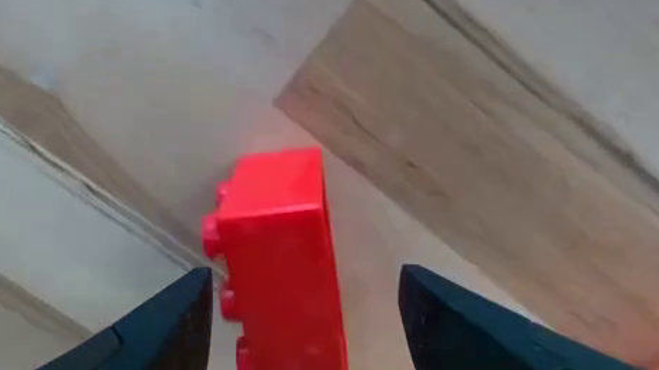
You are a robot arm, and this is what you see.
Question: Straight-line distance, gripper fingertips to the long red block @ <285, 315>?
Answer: The fingertips are 1.9 cm from the long red block @ <285, 315>.

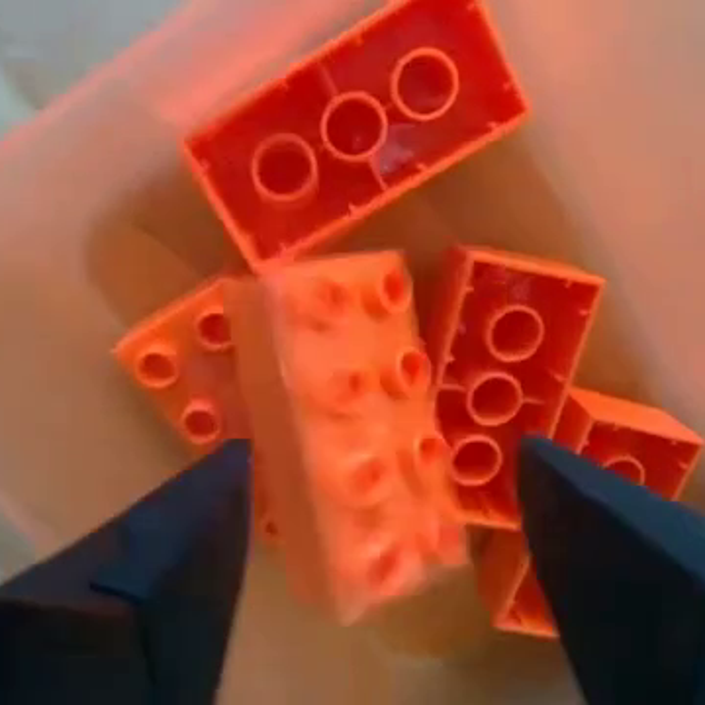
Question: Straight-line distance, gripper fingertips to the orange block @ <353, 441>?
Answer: The fingertips are 0.8 cm from the orange block @ <353, 441>.

